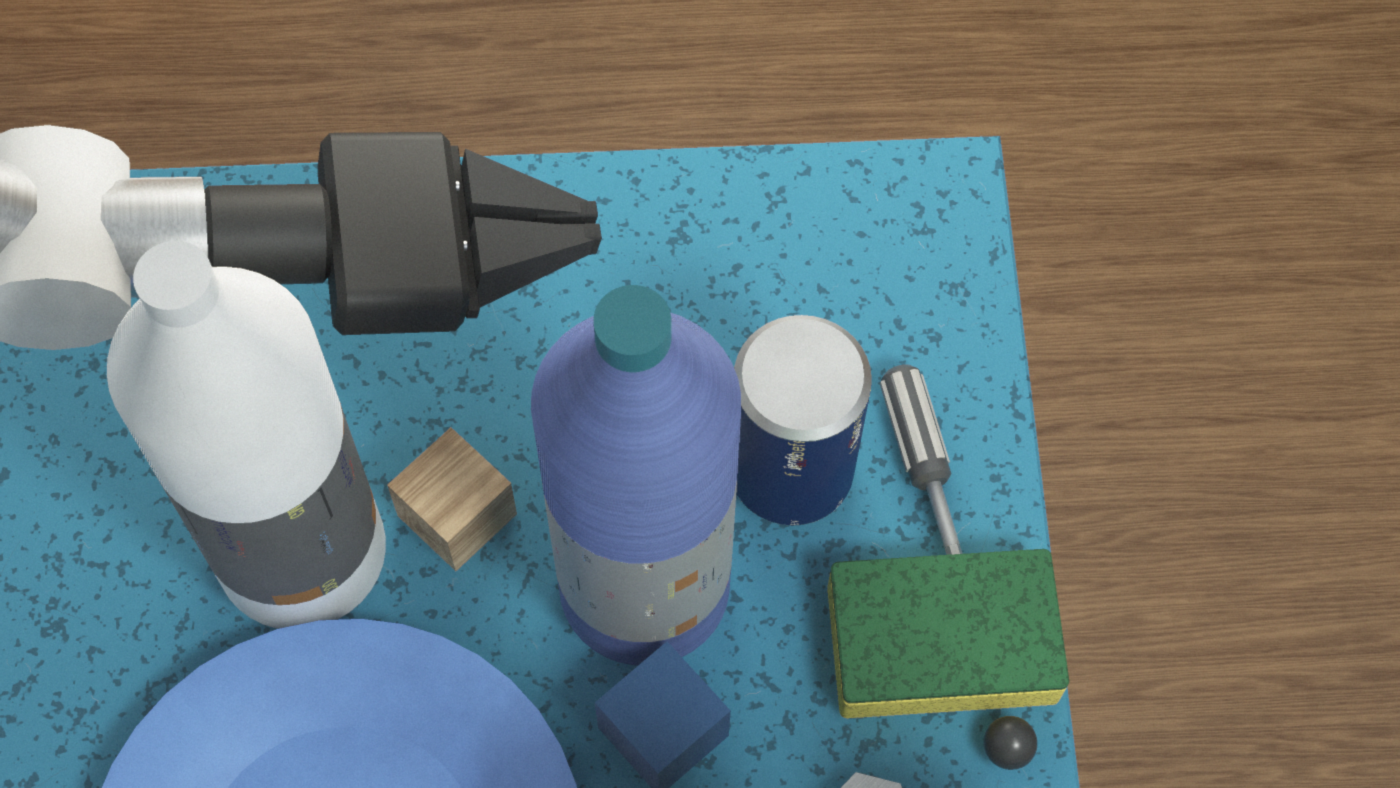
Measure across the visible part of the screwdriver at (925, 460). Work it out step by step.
Actual span ≈ 10.4 cm
Endpoints: (896, 366), (954, 553)
Span in pixels = √((954 − 896)² + (553 − 366)²) = 196 px
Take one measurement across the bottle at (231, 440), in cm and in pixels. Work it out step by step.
Actual span ≈ 8.7 cm
Endpoints: (160, 483), (331, 382)
Span in pixels = √((331 − 160)² + (483 − 382)²) = 199 px
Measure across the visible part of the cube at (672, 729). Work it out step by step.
Actual span ≈ 5.6 cm
Endpoints: (626, 676), (700, 760)
Span in pixels = √((700 − 626)² + (760 − 676)²) = 112 px
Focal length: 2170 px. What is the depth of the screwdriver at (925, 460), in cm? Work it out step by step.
Depth = focal length × actual span / span in pixels = 2170 × 10.4 / 196 = 115.1 cm
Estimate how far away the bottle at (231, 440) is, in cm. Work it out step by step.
Depth = focal length × actual span / span in pixels = 2170 × 8.7 / 199 = 94.9 cm
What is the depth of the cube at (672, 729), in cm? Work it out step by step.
Depth = focal length × actual span / span in pixels = 2170 × 5.6 / 112 = 108.5 cm
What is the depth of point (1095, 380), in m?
2.062
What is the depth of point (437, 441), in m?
1.103
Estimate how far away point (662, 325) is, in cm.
83.4
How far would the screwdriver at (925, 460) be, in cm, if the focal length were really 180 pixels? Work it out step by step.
Depth = focal length × actual span / span in pixels = 180 × 10.4 / 196 = 9.6 cm
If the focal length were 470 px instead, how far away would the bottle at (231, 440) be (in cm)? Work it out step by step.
Depth = focal length × actual span / span in pixels = 470 × 8.7 / 199 = 20.5 cm
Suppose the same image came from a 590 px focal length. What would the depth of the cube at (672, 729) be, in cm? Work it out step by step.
Depth = focal length × actual span / span in pixels = 590 × 5.6 / 112 = 29.5 cm
